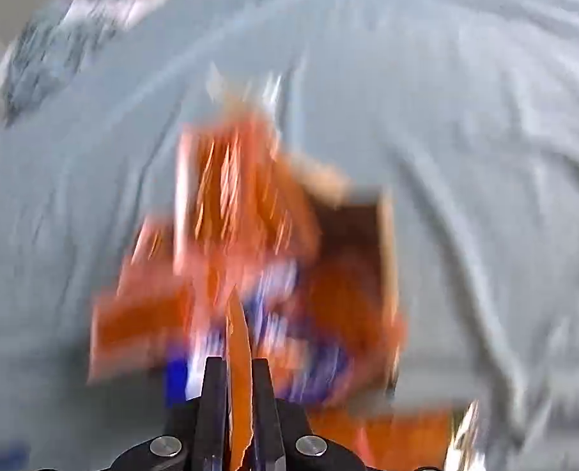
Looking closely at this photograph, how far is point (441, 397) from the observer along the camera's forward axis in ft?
1.015

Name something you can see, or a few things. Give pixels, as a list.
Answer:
- motion-blurred cardboard box (385, 245)
- grey-blue bedsheet (522, 156)
- orange snack packet (239, 347)

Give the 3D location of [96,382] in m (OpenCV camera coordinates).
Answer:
(-0.214, 0.164, 0.388)

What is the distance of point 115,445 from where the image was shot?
13.42 inches

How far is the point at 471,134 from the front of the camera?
445 millimetres

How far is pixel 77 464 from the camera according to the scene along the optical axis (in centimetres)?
33.7

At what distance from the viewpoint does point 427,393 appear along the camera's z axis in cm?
31.5

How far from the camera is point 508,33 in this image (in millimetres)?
535

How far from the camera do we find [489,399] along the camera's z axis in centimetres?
30.3

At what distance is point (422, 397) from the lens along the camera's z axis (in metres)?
0.315
